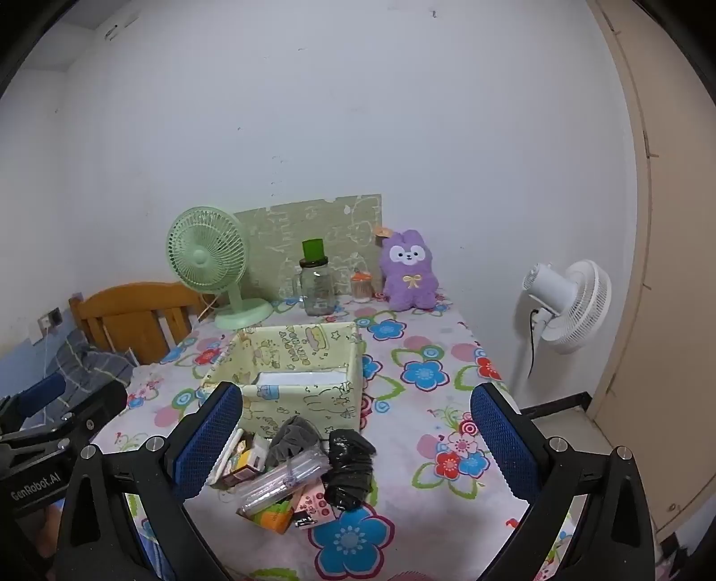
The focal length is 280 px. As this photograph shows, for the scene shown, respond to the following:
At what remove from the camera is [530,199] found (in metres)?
0.683

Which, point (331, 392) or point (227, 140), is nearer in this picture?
point (331, 392)

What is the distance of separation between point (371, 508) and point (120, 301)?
45.45 inches

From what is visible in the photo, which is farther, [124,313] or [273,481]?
[124,313]

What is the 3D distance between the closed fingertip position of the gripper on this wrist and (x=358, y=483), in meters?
0.177

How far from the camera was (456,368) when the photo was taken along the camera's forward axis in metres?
0.440

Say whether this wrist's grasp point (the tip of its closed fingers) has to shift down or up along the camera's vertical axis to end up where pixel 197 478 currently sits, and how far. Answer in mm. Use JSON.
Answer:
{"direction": "down", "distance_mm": 18}

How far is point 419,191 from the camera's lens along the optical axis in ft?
2.295

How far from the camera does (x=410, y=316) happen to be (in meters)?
0.641

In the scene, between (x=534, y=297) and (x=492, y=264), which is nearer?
(x=534, y=297)

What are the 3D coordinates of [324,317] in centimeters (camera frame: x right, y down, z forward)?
(-7.9, 2.7, 68.3)

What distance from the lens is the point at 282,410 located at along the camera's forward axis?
30.7cm

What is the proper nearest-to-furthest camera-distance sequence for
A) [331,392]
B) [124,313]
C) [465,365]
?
[331,392]
[465,365]
[124,313]

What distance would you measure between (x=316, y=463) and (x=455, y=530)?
160mm

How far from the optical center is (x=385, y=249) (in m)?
0.710

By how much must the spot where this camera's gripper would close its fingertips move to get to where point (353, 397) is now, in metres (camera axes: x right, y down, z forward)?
(-0.004, 0.066, 0.168)

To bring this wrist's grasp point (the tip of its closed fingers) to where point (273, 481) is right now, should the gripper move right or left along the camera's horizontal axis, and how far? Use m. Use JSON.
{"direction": "left", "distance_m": 0.082}

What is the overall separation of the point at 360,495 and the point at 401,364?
10.71 inches

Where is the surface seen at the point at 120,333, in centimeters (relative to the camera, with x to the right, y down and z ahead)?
(-102.8, 11.7, 87.3)

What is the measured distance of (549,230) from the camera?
2.350 ft

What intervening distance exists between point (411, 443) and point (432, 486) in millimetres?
70

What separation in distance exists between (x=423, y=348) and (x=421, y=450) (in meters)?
0.236

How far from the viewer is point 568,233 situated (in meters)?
0.713

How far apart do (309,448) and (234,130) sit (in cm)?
81.7

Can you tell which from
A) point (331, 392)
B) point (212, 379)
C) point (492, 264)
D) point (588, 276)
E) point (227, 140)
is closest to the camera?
point (331, 392)

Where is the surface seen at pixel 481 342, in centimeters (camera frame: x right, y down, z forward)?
(43.2, 12.5, 87.7)

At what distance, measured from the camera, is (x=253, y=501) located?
20.2cm
